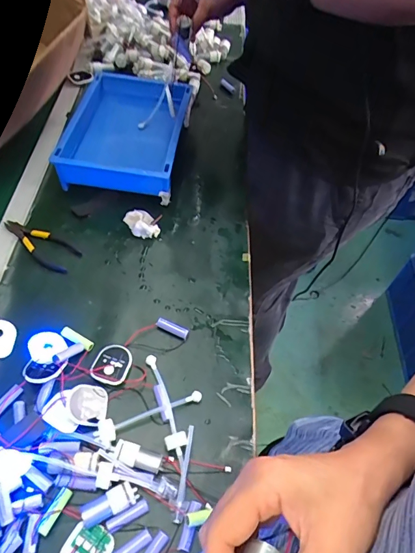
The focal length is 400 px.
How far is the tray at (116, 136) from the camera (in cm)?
83.7
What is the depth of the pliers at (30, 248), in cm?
70.2
